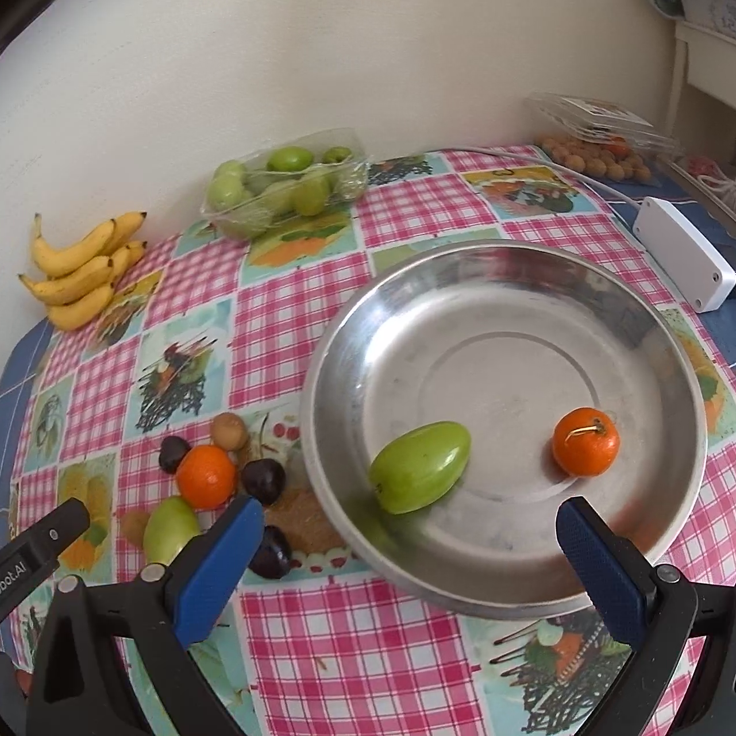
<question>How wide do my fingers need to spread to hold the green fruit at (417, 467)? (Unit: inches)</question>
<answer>1.4 in</answer>
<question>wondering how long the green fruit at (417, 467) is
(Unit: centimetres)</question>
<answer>5.3 cm</answer>
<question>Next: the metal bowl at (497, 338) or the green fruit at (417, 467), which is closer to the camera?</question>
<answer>The green fruit</answer>
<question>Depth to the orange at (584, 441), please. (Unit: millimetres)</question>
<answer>158 mm</answer>
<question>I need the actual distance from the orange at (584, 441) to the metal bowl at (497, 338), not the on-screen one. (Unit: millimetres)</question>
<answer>100 mm</answer>
